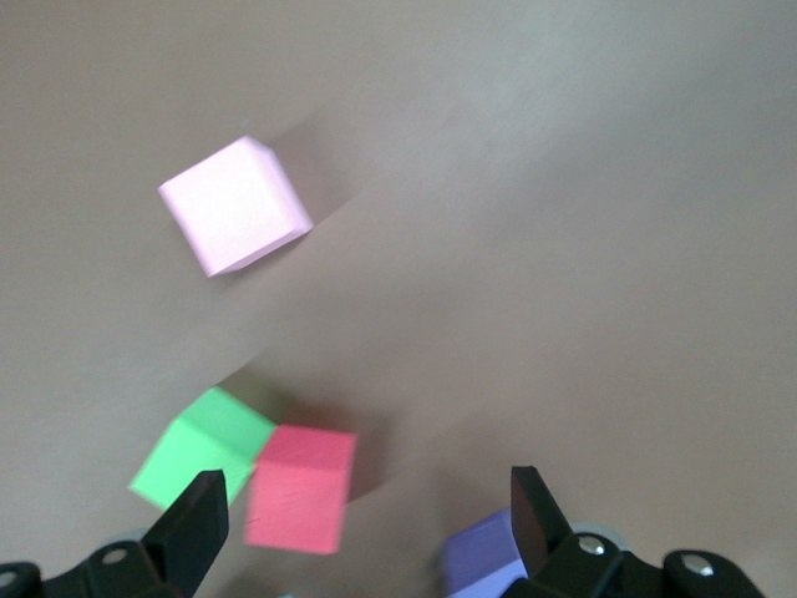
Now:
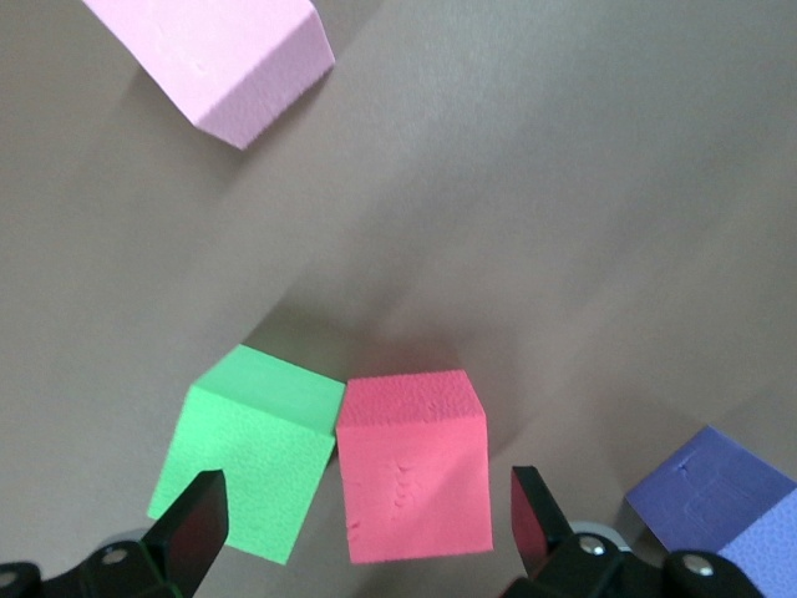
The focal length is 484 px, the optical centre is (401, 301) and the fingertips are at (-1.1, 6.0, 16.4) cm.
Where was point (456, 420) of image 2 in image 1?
[330, 470]
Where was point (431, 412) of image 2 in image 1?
[317, 462]
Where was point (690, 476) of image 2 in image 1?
[479, 538]
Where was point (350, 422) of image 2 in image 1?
[268, 456]
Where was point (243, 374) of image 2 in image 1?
[211, 409]
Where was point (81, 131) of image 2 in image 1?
[136, 240]
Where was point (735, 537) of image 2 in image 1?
[473, 583]
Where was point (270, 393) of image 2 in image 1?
[225, 426]
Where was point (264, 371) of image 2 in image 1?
[225, 409]
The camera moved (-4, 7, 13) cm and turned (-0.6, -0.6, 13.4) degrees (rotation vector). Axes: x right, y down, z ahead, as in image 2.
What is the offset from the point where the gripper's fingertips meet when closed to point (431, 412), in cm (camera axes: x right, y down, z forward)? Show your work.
Same point in image 1: (317, 462)
Lens distortion: small
Without the rotation = (317, 462) rotated by (0.6, 0.6, -13.4) degrees = (361, 471)
Parallax in x = 361 - 431 = -70 px
Pixels from centre = 361 - 401 = -40 px
Depth = (focal length · move right - pixels from centre · move ahead) / parallax = (484 · (-4) - (-40) · 13) / (-70) = (-1936 - (-520)) / (-70) = -1416 / (-70) = 20.2 cm
Right of the camera = (x - centre x) · depth / focal length = (431 - 401) · 20.2 / 484 = 1.3 cm
Down from the camera = (y - centre y) · depth / focal length = (412 - 301) · 20.2 / 484 = 4.6 cm
From the fingertips = (right, down, depth) - fingertips = (1.3, 4.6, 20.2) - (-1.1, 6.0, 16.4) = (2.4, -1.4, 3.8) cm
Between the fingers? no
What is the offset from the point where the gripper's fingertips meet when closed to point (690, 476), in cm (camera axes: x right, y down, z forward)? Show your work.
Same point in image 1: (479, 538)
Lens distortion: small
Without the rotation = (479, 538) rotated by (0.6, 0.6, -13.4) degrees = (536, 507)
Parallax in x = 536 - 690 = -154 px
Pixels from centre = 536 - 401 = 135 px
Depth = (focal length · move right - pixels from centre · move ahead) / parallax = (484 · (-4) - 135 · 13) / (-154) = (-1936 - 1755) / (-154) = -3691 / (-154) = 24.0 cm
Right of the camera ≈ 14.5 cm
Down from the camera ≈ 8.8 cm
From the fingertips = (right, down, depth) - fingertips = (14.5, 8.8, 24.0) - (-1.1, 6.0, 16.4) = (15.6, 2.8, 7.6) cm
Between the fingers? no
